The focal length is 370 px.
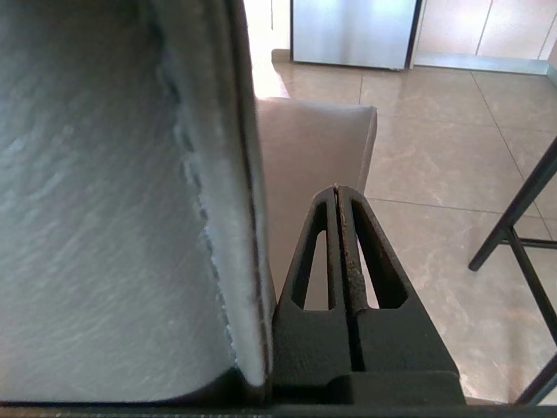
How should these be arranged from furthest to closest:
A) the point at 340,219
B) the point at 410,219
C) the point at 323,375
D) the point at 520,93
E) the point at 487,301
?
the point at 520,93 → the point at 410,219 → the point at 487,301 → the point at 340,219 → the point at 323,375

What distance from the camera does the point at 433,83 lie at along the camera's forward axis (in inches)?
75.91

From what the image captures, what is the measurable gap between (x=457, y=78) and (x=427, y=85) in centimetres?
21.6

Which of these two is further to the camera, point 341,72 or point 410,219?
point 341,72

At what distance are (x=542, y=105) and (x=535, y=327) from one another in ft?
4.492

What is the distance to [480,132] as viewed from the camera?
1.546 meters

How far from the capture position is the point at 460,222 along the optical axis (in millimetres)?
1123

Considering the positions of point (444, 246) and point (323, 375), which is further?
point (444, 246)

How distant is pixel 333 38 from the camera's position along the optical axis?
2.004m

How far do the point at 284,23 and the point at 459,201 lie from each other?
1467 millimetres

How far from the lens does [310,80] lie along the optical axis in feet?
6.415

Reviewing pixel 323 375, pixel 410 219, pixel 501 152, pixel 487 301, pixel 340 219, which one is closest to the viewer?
pixel 323 375

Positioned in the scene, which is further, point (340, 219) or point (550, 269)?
point (550, 269)

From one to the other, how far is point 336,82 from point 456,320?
1.427 metres

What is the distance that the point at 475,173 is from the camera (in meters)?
1.318

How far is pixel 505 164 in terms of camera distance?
1362mm

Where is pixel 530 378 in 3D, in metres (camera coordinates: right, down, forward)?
(0.537, 0.361, 0.753)

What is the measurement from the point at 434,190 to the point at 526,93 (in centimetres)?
109.0

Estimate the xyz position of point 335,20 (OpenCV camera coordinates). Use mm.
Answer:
(299, -992, 1946)

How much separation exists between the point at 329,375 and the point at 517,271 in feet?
3.680

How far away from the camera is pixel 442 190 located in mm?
1242

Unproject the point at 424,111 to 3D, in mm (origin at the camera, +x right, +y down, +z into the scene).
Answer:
(677, -453, 1687)

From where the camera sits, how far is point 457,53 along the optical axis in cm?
199.1
